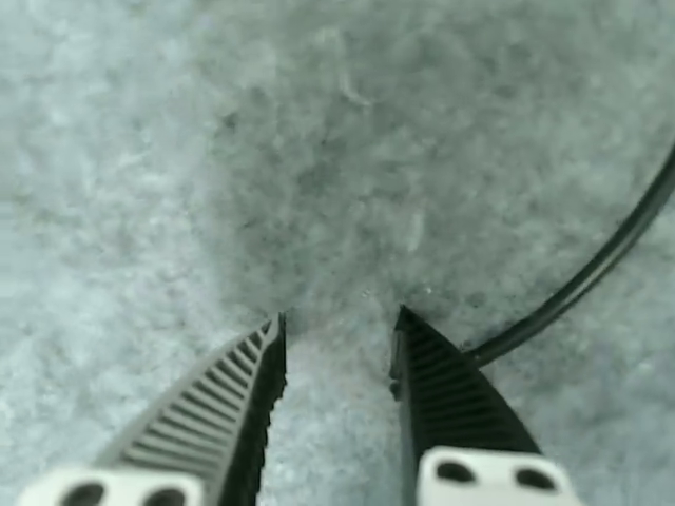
Camera distance of the point at (81, 60)?
About 9.4 cm from the camera.

How far is the point at (61, 361) from where the picture was taken?
It's roughly 12.9 cm from the lens.

Verify: the point at (80, 348) has smaller depth from the camera than the point at (404, 101).
no

